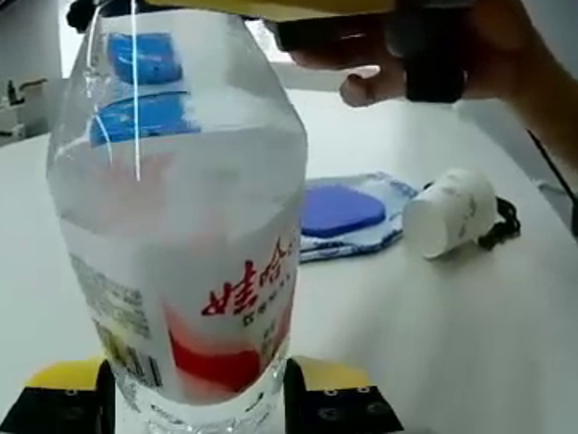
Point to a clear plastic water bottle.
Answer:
[184,261]

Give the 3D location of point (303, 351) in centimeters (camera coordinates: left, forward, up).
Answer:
(-1.1, 18.5, -7.7)

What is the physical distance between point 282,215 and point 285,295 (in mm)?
25

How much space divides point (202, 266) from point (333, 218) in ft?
0.829

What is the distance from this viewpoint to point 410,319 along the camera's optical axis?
0.212 metres

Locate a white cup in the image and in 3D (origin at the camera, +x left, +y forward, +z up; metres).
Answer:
(452, 213), at (-0.138, 0.260, 0.001)

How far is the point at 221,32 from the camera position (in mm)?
58

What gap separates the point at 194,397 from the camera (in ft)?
0.267

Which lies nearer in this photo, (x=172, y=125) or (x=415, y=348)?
(x=172, y=125)

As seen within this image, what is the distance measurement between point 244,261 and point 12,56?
19.265ft

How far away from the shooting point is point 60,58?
3.295 m

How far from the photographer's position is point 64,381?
0.072 meters

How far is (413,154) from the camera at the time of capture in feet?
1.977

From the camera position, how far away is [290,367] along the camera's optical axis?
4.13 inches

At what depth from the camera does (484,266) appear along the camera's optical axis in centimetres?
27.0

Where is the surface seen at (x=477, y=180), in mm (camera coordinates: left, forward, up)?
(-178, 279, 31)

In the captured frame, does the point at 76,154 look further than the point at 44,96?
No

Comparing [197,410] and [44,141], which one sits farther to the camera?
[44,141]

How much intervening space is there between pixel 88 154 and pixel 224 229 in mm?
29

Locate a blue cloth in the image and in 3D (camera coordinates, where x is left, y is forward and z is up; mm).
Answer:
[343,210], at (-52, 323, 6)
